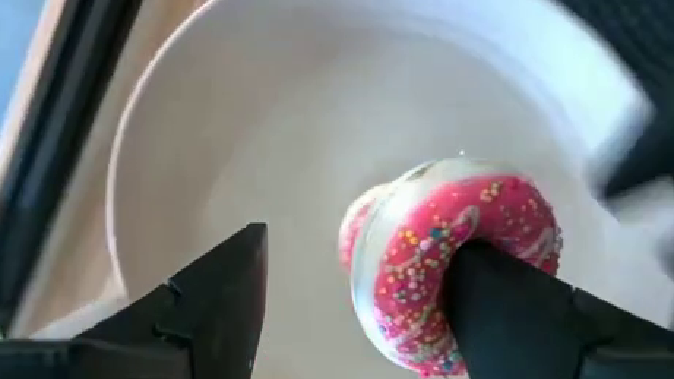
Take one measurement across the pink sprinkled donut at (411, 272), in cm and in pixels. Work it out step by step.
Real size ≈ 4.3 cm
Edges: (366, 334), (516, 172)
Size in pixels = √((516 − 366)² + (334 − 172)²) = 221 px
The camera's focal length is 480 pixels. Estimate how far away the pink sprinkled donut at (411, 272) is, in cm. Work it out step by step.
Distance = focal length × real size / size in pixels = 480 × 4.3 / 221 = 9.3 cm
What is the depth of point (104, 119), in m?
0.205
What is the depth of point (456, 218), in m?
0.084
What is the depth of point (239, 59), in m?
0.166
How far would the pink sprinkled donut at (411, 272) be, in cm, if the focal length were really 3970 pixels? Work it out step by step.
Distance = focal length × real size / size in pixels = 3970 × 4.3 / 221 = 77.2 cm
